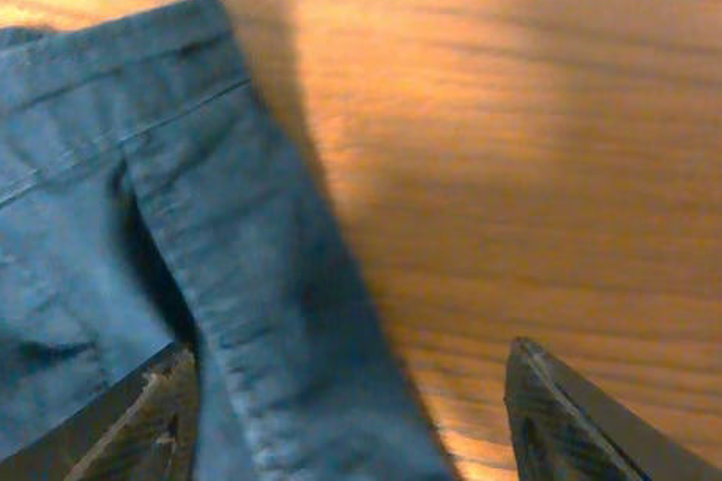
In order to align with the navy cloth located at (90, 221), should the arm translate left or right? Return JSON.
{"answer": "left"}
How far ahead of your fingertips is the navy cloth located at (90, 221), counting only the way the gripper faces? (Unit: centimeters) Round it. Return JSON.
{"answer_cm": 6}
